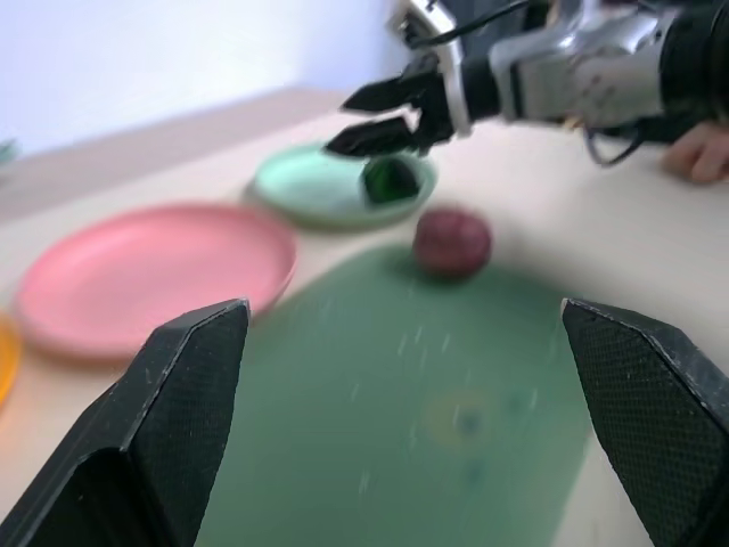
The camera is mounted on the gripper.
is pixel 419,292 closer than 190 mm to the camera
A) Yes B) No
B
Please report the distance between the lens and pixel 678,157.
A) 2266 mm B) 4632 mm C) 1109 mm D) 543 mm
D
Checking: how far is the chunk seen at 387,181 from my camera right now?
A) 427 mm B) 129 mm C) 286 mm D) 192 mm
A
